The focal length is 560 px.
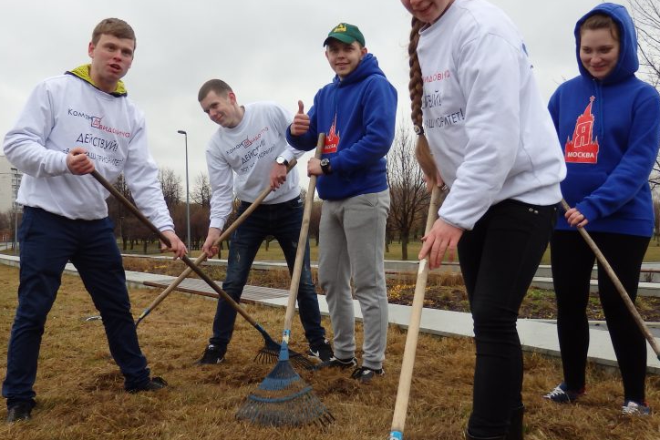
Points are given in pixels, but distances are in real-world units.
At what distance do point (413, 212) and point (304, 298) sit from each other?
17883 mm

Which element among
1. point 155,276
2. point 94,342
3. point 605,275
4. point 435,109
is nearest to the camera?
point 435,109

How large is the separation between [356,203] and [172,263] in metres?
12.6

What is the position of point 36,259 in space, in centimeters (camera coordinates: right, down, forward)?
(-160, 21, 304)

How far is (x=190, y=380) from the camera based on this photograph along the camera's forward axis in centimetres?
362

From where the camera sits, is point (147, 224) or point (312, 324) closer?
point (147, 224)

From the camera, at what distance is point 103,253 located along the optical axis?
333cm

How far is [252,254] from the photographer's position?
431 centimetres

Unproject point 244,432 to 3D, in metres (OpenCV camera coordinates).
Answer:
(-0.39, 0.98, 2.57)

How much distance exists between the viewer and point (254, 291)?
8.40 m

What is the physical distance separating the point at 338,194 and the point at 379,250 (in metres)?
0.45

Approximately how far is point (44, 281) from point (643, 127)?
3244 mm

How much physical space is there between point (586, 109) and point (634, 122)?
26 cm

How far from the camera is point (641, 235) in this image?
2787mm

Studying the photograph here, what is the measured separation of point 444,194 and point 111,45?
2.10 m

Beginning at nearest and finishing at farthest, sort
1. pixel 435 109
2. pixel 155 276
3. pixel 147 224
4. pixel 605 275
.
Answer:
1. pixel 435 109
2. pixel 605 275
3. pixel 147 224
4. pixel 155 276

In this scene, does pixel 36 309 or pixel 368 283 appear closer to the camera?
pixel 36 309

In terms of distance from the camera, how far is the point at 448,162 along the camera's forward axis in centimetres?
217

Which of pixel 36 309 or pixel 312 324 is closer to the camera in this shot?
pixel 36 309

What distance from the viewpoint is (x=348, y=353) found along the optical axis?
152 inches

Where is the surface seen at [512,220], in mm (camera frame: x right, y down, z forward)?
(637, 0, 1937)

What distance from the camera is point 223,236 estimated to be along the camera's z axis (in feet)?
13.5

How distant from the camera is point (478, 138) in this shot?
1.82 meters
